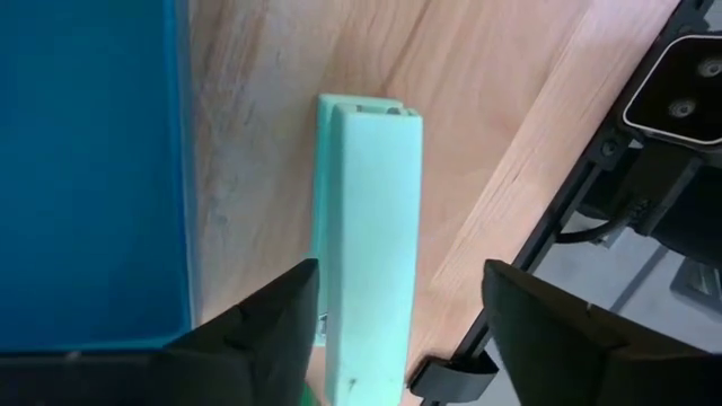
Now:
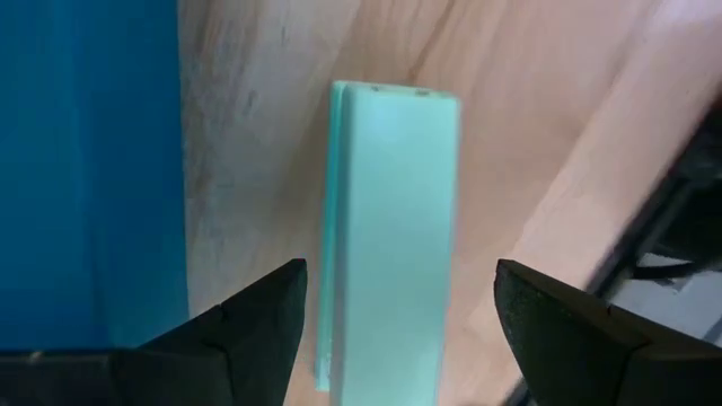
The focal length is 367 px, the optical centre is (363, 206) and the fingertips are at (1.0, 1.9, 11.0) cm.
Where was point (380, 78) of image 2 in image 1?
[358, 90]
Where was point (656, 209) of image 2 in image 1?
[570, 189]
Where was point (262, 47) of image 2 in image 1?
[259, 69]
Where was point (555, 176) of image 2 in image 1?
[496, 166]
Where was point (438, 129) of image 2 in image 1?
[408, 142]
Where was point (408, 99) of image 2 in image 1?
[385, 118]
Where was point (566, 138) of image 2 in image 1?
[505, 135]
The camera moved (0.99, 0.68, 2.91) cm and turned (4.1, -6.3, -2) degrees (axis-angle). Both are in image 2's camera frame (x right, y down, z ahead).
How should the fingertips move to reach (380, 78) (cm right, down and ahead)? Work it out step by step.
Match in image 1: (358, 90)
Lens distortion: small
Without the rotation = (358, 90) rotated by (-4.1, 6.3, 2) degrees = (402, 118)
Disparity in y = 118 - 78 = 40 px
Pixels from centre = 118 - 206 = -88 px
Depth = (focal length * move down - pixels from centre * move ahead) / disparity = (367 * 0.68 - (-88) * 2.91) / 40 = (249.56 - (-256.08)) / 40 = 505.64 / 40 = 12.6 cm
Right of the camera = (x - centre x) * depth / focal length = (380 - 363) * 12.6 / 367 = 0.6 cm
Down from the camera = (y - centre y) * depth / focal length = (78 - 206) * 12.6 / 367 = -4.4 cm
From the fingertips = (right, down, depth) - fingertips = (0.6, -4.4, 12.6) - (1.0, 1.9, 11.0) = (-0.4, -6.3, 1.6) cm
Is that point where the fingertips would close? no
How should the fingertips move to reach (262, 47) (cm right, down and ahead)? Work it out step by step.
Match in image 1: (259, 69)
Lens distortion: small
Without the rotation = (259, 69) rotated by (-4.1, 6.3, 2) degrees = (307, 98)
Disparity in y = 98 - 47 = 51 px
Pixels from centre = 98 - 206 = -108 px
Depth = (focal length * move down - pixels from centre * move ahead) / disparity = (367 * 0.68 - (-108) * 2.91) / 51 = (249.56 - (-314.28)) / 51 = 563.84 / 51 = 11.1 cm
Right of the camera = (x - centre x) * depth / focal length = (262 - 363) * 11.1 / 367 = -3.1 cm
Down from the camera = (y - centre y) * depth / focal length = (47 - 206) * 11.1 / 367 = -4.8 cm
From the fingertips = (right, down, depth) - fingertips = (-3.1, -4.8, 11.1) - (1.0, 1.9, 11.0) = (-4.1, -6.7, 0.1) cm
Is that point where the fingertips would close? no
